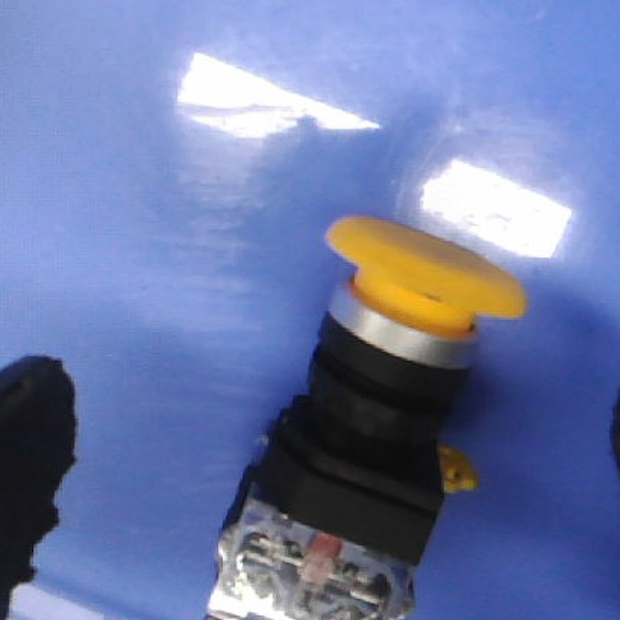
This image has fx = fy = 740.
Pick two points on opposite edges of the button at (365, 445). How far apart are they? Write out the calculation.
Actual span ≈ 4.1 cm
Endpoints: (280, 415), (474, 484)
Span in pixels = √((474 - 280)² + (484 - 415)²) = 206 px
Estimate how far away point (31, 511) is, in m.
0.087
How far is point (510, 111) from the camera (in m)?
0.151
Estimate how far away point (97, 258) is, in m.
0.156
